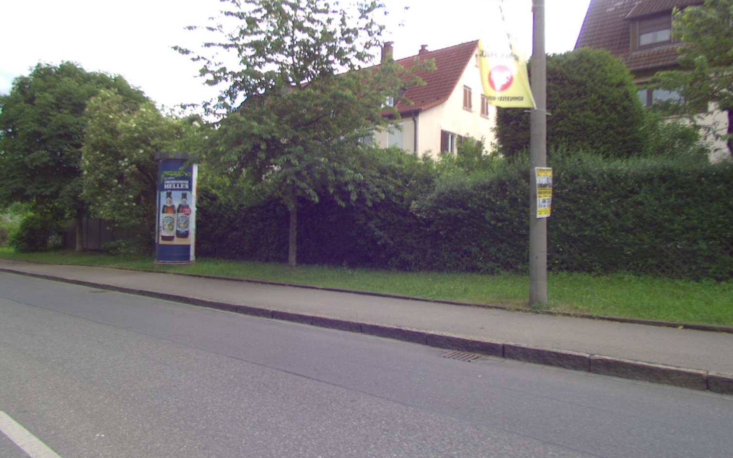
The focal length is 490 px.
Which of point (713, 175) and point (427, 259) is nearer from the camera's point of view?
point (713, 175)

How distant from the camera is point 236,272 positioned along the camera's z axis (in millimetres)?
14499

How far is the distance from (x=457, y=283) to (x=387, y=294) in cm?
205

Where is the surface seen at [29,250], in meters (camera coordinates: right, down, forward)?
(-20.79, 1.28, 29.10)

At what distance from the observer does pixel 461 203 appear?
1289 centimetres

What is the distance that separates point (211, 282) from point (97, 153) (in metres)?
8.38

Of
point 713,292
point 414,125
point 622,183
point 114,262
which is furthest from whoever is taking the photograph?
point 414,125

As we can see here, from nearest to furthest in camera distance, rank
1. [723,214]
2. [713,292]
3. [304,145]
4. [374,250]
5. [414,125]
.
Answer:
[713,292] → [723,214] → [304,145] → [374,250] → [414,125]

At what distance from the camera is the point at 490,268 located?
41.9 feet

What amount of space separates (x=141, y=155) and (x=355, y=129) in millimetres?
8418

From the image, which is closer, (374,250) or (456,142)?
(374,250)

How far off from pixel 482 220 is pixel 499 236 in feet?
1.86

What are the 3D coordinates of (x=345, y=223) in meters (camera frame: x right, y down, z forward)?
(-0.69, -0.16, 15.85)

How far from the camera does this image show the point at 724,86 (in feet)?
33.1

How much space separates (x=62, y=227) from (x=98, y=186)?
45.4 ft

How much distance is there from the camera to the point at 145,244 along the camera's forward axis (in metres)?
21.1

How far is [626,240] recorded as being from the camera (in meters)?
10.9

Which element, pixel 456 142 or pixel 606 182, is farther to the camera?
pixel 456 142

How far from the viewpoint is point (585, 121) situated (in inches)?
494

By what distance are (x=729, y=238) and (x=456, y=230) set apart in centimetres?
581

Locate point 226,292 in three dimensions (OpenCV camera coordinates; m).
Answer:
(-3.42, 1.50, 11.74)

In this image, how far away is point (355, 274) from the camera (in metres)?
14.0

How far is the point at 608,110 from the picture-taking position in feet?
41.0
